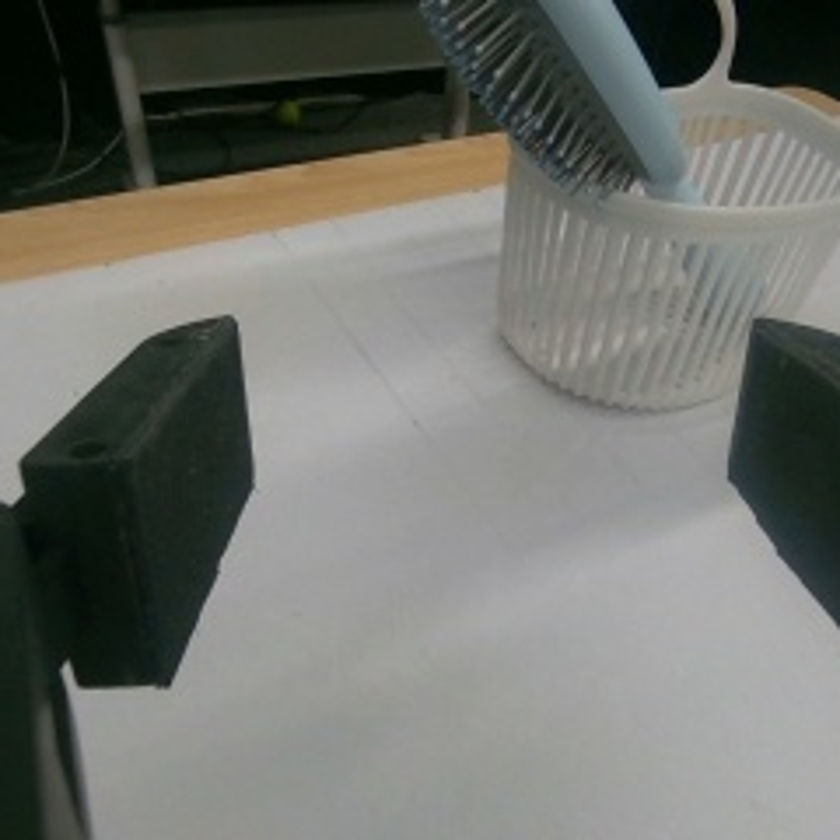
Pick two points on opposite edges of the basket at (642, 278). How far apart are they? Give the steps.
Actual size: about 15.9 cm
Edges: (525, 361), (804, 101)
Size in pixels = sqrt((804 - 525)^2 + (361 - 101)^2) = 381 px
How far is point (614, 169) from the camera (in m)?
0.240
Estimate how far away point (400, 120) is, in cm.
206.2
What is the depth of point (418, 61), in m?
1.702
